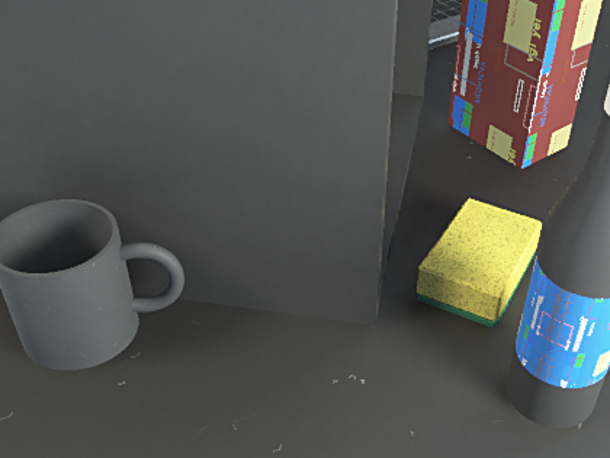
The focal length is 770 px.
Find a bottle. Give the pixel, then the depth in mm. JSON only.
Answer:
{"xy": [591, 258], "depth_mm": 389}

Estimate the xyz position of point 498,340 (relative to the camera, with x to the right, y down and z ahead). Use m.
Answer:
(0.138, 0.080, 0.535)

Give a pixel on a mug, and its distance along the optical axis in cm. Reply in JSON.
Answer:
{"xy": [82, 297], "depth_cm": 49.1}

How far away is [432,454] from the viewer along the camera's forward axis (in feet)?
1.52

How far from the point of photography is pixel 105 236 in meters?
0.54

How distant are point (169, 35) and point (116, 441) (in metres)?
0.24

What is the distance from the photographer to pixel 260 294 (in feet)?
1.82

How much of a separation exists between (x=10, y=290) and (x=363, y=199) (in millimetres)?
221

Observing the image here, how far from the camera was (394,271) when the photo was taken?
23.45 inches

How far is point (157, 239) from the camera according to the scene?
1.785 feet

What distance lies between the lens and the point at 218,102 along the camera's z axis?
18.27 inches

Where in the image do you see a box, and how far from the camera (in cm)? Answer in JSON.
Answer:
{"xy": [522, 51], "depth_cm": 65.0}

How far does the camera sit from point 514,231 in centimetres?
57.9

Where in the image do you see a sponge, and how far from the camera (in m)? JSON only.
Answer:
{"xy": [478, 262], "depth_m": 0.552}

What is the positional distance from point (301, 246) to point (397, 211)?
0.14 metres

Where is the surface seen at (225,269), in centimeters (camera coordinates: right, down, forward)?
(-5.5, 2.9, 54.8)

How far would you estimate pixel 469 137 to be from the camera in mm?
745
